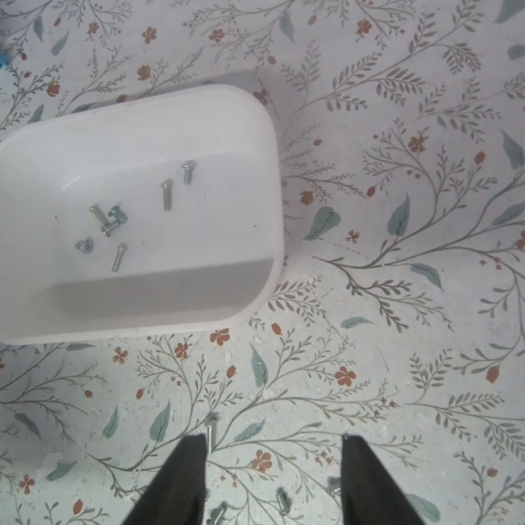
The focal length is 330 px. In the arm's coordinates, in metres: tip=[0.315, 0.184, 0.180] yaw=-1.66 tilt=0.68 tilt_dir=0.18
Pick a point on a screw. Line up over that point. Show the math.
Screw: at (214, 521)
Where the gripper would land: (319, 381)
Offset right in the image ~ -0.081 m
Offset up in the image ~ -0.098 m
Image right, in the arm's axes = (cos(yaw), sin(yaw)) = (cos(-1.66), sin(-1.66)) = (-0.089, -0.996)
Image up, in the arm's axes = (-sin(yaw), cos(yaw)) = (0.996, -0.089)
Move = offset right * image right + offset up * image up = -0.081 * (-0.089, -0.996) + (-0.098) * (0.996, -0.089) = (-0.090, 0.089) m
Goal = tip + move = (0.315, 0.184) + (-0.090, 0.089) = (0.225, 0.273) m
Length of the move = sqrt((-0.090)**2 + 0.089**2) = 0.127 m
Lined up before moving (within 0.02 m)? 0.127 >= 0.02, so no
